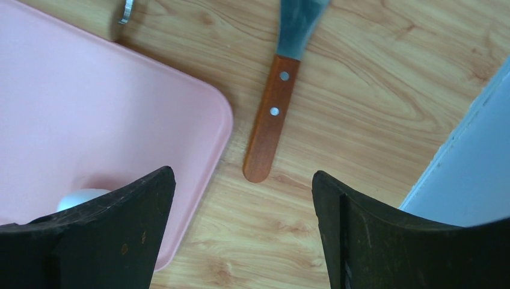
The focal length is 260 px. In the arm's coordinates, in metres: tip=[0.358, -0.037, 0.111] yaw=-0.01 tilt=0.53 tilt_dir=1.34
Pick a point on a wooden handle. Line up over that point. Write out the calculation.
Wooden handle: at (270, 120)
Where the gripper would land: (234, 127)
Offset right in the picture ≈ 0.031 m
Offset up in the picture ≈ 0.009 m
Picture right, in the arm's axes = (cos(yaw), sin(yaw)) = (cos(-0.01), sin(-0.01)) = (1.000, -0.010)
Picture up, in the arm's axes = (-sin(yaw), cos(yaw)) = (0.010, 1.000)
Move = offset right × picture right + offset up × picture up = 0.031 × (1.000, -0.010) + 0.009 × (0.010, 1.000) = (0.031, 0.009) m
Target = tip + move = (0.358, -0.037) + (0.031, 0.009) = (0.389, -0.028) m
Distance to move = √(0.031² + 0.009²) = 0.032 m
Lined up already (within 0.02 m)? 0.032 ≥ 0.02, so no
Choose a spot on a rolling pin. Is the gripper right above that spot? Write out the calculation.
Rolling pin: at (100, 16)
Where the gripper would land: (234, 127)
Offset right in the picture ≈ -0.090 m
Offset up in the picture ≈ 0.090 m
Picture right, in the arm's axes = (cos(yaw), sin(yaw)) = (cos(-0.01), sin(-0.01)) = (1.000, -0.010)
Picture up, in the arm's axes = (-sin(yaw), cos(yaw)) = (0.010, 1.000)
Move = offset right × picture right + offset up × picture up = -0.090 × (1.000, -0.010) + 0.090 × (0.010, 1.000) = (-0.089, 0.091) m
Target = tip + move = (0.358, -0.037) + (-0.089, 0.091) = (0.269, 0.054) m
Distance to move = √((-0.089)² + 0.091²) = 0.127 m
Lined up (within 0.02 m)? 0.127 ≥ 0.02, so no
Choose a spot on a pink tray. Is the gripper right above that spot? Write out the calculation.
Pink tray: at (109, 117)
Where the gripper would land: (234, 127)
Offset right in the picture ≈ -0.108 m
Offset up in the picture ≈ 0.014 m
Picture right, in the arm's axes = (cos(yaw), sin(yaw)) = (cos(-0.01), sin(-0.01)) = (1.000, -0.010)
Picture up, in the arm's axes = (-sin(yaw), cos(yaw)) = (0.010, 1.000)
Move = offset right × picture right + offset up × picture up = -0.108 × (1.000, -0.010) + 0.014 × (0.010, 1.000) = (-0.108, 0.015) m
Target = tip + move = (0.358, -0.037) + (-0.108, 0.015) = (0.250, -0.022) m
Distance to move = √((-0.108)² + 0.015²) = 0.109 m
Lined up (within 0.02 m)? 0.109 ≥ 0.02, so no
